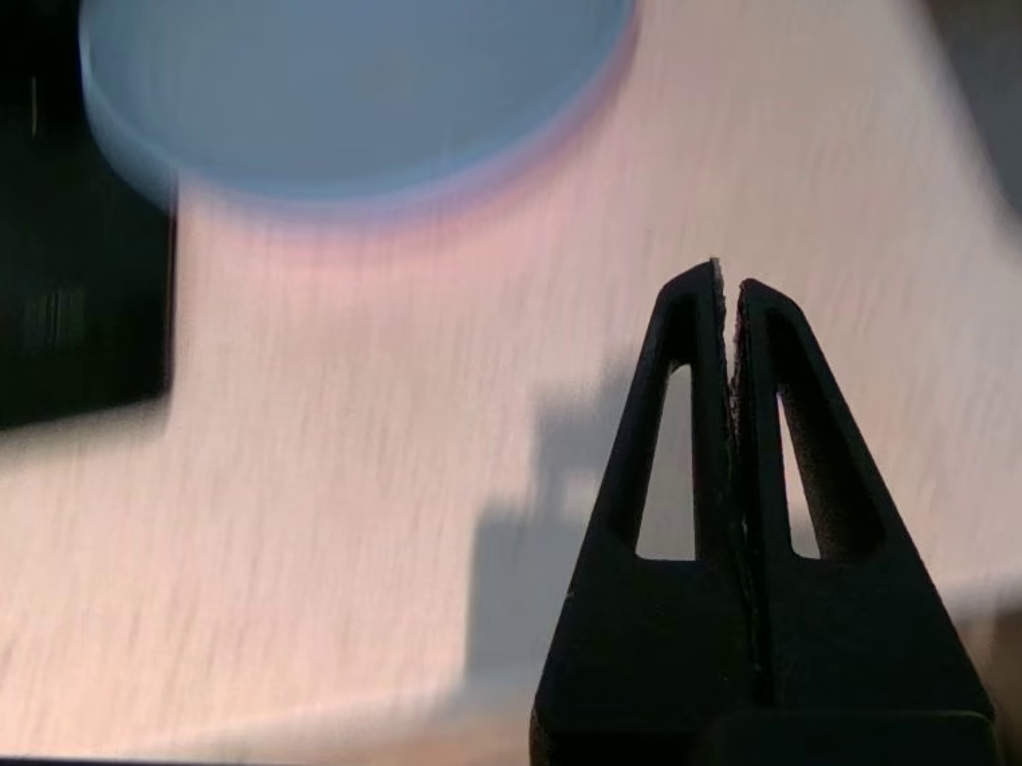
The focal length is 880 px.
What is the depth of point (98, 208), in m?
0.32
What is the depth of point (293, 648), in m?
0.26
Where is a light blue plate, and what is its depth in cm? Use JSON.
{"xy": [356, 15], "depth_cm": 32.5}
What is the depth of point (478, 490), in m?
0.27
